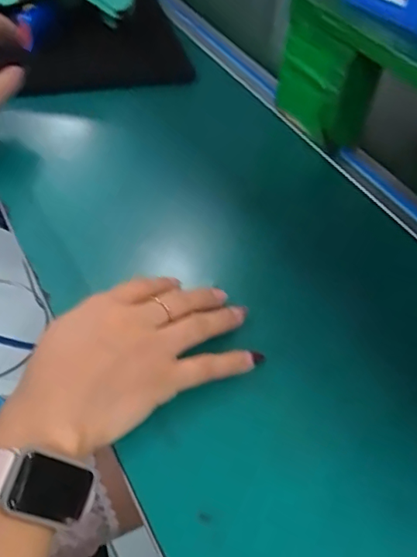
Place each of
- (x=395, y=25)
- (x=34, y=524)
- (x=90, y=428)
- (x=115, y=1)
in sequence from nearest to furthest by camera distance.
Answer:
(x=34, y=524), (x=90, y=428), (x=395, y=25), (x=115, y=1)

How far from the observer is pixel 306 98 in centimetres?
52.1

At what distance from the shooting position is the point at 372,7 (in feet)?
1.525

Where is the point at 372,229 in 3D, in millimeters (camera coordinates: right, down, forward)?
(144, -38, 458)

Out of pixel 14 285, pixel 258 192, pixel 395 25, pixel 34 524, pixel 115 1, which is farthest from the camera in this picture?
pixel 14 285

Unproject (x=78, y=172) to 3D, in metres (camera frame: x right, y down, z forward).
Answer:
(-0.183, -0.139, 0.725)

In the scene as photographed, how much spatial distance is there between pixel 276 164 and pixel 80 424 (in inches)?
14.08

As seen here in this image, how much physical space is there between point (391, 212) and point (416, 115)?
0.248ft

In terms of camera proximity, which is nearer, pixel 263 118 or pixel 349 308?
pixel 349 308

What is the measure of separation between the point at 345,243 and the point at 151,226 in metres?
0.304

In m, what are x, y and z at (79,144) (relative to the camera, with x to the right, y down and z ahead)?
(-0.176, -0.171, 0.708)

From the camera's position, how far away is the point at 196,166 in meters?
0.601

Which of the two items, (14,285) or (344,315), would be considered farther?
(14,285)

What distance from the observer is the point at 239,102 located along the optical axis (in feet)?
1.979

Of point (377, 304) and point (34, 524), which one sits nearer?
point (34, 524)

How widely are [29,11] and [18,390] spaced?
19.21 inches

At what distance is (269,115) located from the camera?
574mm

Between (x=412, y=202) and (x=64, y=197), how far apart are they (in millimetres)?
492

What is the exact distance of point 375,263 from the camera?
45.1 cm

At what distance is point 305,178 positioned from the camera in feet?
1.671

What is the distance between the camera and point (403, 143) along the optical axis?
48.3 centimetres

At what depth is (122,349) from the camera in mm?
279

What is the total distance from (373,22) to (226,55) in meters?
0.224
